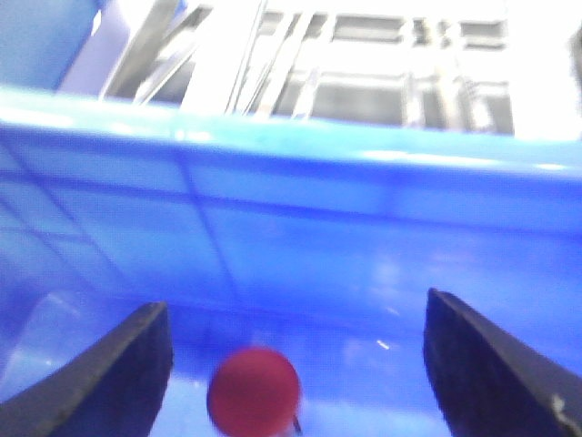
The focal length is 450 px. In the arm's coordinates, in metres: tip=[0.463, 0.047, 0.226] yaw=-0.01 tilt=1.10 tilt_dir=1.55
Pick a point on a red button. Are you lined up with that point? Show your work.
Red button: at (253, 391)
Where the gripper would land if it went straight down: (295, 433)
Error right in the image ≈ -0.017 m
Error up in the image ≈ 0.016 m
Image right, in the arm's axes = (cos(yaw), sin(yaw)) = (cos(-0.01), sin(-0.01)) = (1.000, -0.010)
Image up, in the arm's axes = (-sin(yaw), cos(yaw)) = (0.010, 1.000)
Move = error right * image right + error up * image up = -0.017 * (1.000, -0.010) + 0.016 * (0.010, 1.000) = (-0.017, 0.016) m
New position = tip + move = (0.463, 0.047) + (-0.017, 0.016) = (0.446, 0.063) m
Distance to move = sqrt((-0.017)^2 + 0.016^2) = 0.023 m
Lined up (within 0.02 m)? 0.023 >= 0.02, so no
